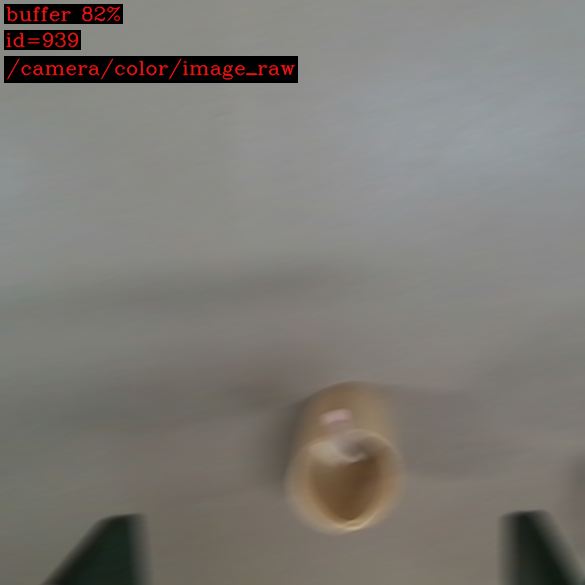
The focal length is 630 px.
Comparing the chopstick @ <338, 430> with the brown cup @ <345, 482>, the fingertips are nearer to the chopstick.
